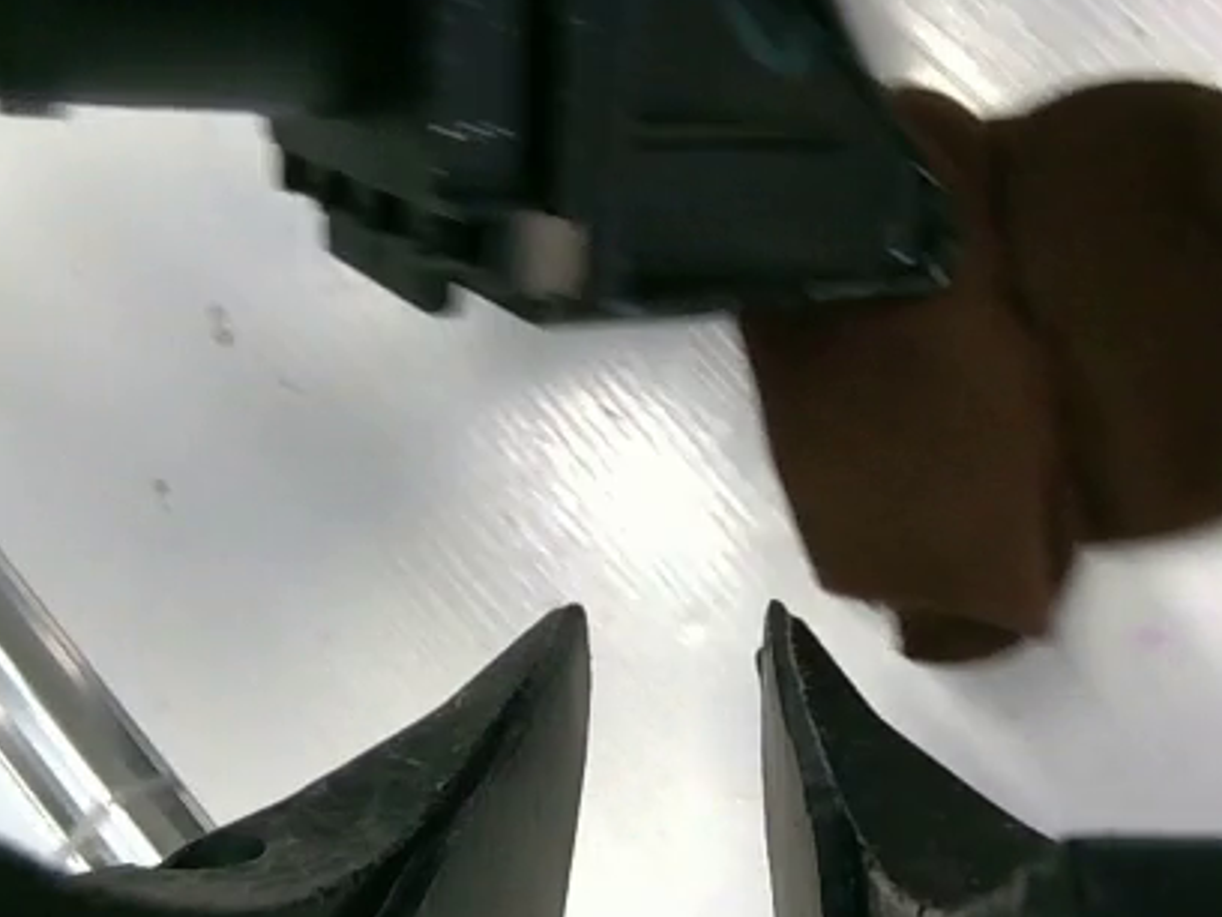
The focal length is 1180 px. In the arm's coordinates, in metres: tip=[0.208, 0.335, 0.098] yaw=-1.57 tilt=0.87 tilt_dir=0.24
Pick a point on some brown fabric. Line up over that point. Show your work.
Brown fabric: pixel (1151, 331)
Where the gripper would land: (814, 576)
Error right in the picture: about 0.063 m
Error up in the picture: about 0.045 m
Picture right, in the arm's axes = (cos(yaw), sin(yaw)) = (cos(-1.57), sin(-1.57)) = (0.001, -1.000)
Picture up, in the arm's axes = (-sin(yaw), cos(yaw)) = (1.000, 0.001)
Move = error right * picture right + error up * picture up = 0.063 * (0.001, -1.000) + 0.045 * (1.000, 0.001) = (0.045, -0.063) m
Target = tip + move = (0.208, 0.335) + (0.045, -0.063) = (0.253, 0.272) m
Distance to move = sqrt(0.045^2 + (-0.063)^2) = 0.077 m
Lined up before moving (within 0.02 m)? 0.077 >= 0.02, so no
